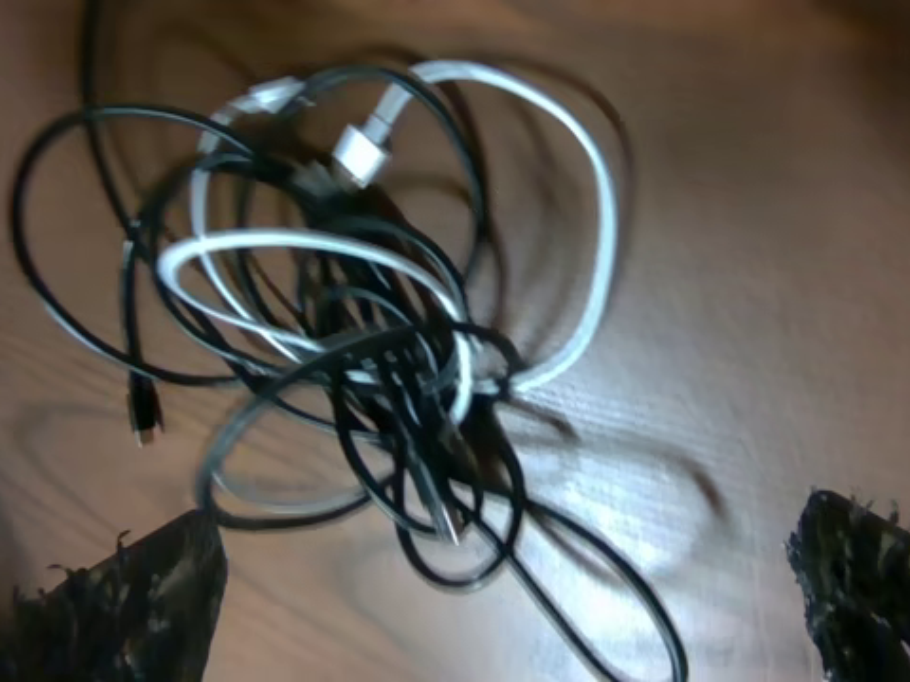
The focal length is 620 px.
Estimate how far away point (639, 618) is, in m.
0.218
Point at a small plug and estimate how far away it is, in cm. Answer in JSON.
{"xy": [143, 391], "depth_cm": 28.7}
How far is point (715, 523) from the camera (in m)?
0.200
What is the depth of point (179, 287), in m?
0.252
